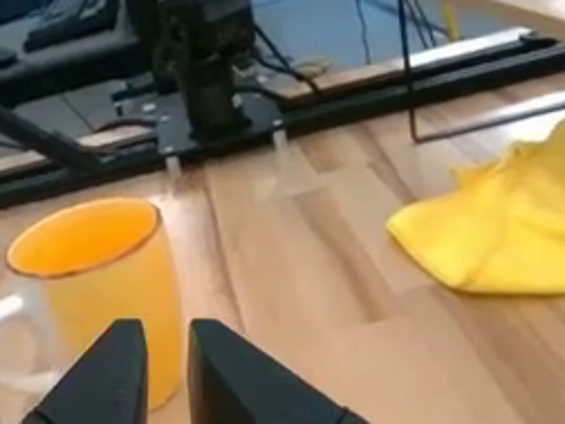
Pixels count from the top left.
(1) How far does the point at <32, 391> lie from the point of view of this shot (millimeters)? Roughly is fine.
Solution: 383
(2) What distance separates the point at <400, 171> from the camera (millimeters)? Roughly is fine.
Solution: 634
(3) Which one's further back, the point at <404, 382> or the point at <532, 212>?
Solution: point at <532, 212>
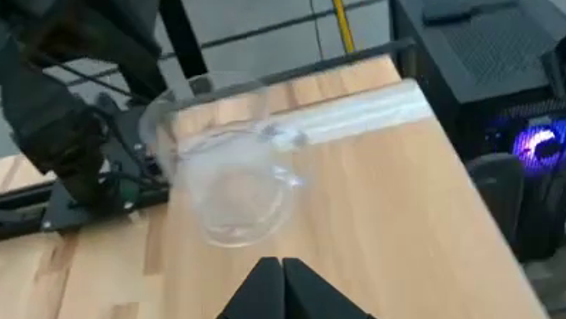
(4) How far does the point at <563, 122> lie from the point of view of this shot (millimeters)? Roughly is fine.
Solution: 889
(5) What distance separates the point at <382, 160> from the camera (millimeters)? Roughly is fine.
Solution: 323
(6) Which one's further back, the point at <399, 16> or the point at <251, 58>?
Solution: point at <251, 58>
